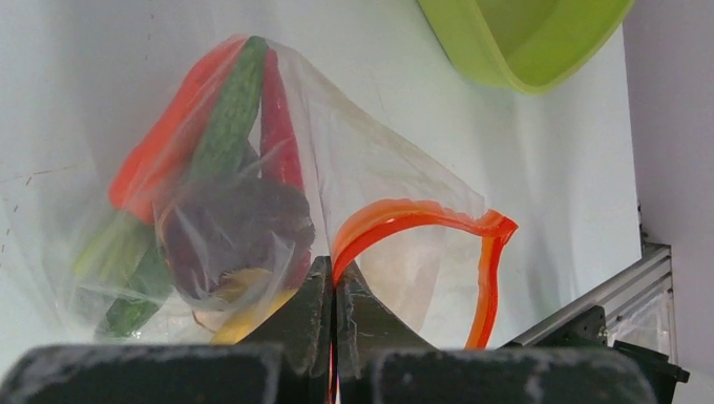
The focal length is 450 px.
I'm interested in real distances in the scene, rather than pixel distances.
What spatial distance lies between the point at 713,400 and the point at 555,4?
0.472 meters

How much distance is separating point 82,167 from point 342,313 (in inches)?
11.05

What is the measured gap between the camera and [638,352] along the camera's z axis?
1.687 ft

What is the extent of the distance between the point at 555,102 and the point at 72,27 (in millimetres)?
525

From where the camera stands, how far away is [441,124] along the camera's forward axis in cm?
47.8

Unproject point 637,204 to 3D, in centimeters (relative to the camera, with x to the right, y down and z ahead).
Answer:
(47.8, 0.4, 78.1)

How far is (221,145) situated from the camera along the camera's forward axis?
34.6cm

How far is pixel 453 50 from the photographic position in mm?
456

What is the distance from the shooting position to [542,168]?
0.572 metres

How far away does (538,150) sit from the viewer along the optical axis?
1.858 ft

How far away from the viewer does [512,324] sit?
1.839 ft

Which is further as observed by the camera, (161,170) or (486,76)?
(486,76)

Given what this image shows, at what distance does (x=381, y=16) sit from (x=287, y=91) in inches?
4.99

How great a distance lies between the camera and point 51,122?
0.292 m

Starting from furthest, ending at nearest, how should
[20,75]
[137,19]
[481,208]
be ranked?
1. [481,208]
2. [137,19]
3. [20,75]

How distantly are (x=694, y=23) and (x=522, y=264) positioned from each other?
43.1 centimetres

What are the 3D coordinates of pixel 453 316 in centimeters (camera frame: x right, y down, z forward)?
(10.6, 12.7, 50.2)

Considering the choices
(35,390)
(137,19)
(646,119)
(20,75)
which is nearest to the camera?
(35,390)

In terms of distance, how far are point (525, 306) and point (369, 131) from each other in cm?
31.6

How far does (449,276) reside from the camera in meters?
0.498

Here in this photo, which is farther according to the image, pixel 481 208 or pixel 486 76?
pixel 481 208

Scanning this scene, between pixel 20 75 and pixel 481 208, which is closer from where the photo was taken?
pixel 20 75

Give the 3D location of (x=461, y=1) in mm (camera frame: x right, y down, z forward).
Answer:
(89, -172, 392)
